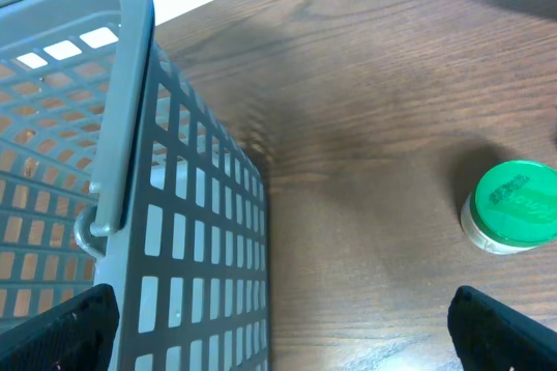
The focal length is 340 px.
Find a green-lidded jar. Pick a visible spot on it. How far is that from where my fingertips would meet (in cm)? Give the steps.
Where the fingertips would meet: pixel (280, 304), depth ≈ 9.5 cm
Green-lidded jar: pixel (520, 206), depth ≈ 24.9 cm
Ahead = object depth − fingertip depth = 24.9 − 9.5 = 15.4 cm
Right of the fingertips ≈ 17.7 cm
Down from the fingertips ≈ -1.8 cm
Straight-line distance = √(ahead² + right² + down²) = √(15.4² + 17.7² + (-1.8)²) = 23.5 cm
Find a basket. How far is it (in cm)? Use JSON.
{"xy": [108, 191], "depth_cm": 12.9}
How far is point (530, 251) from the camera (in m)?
0.31
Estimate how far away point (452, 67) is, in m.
0.39
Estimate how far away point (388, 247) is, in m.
0.35
